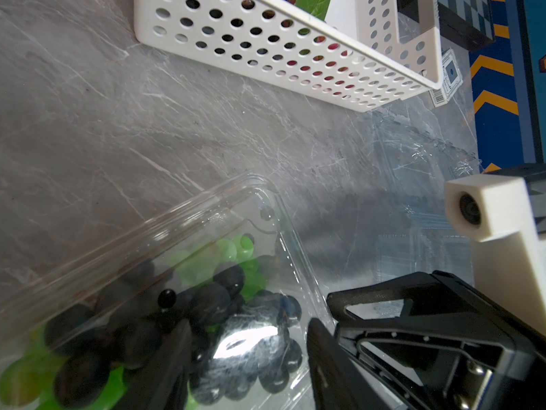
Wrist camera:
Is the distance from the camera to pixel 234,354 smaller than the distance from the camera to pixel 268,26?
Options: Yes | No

Yes

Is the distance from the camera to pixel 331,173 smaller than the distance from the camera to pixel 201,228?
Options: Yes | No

No

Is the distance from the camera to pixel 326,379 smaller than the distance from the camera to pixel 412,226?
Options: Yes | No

Yes

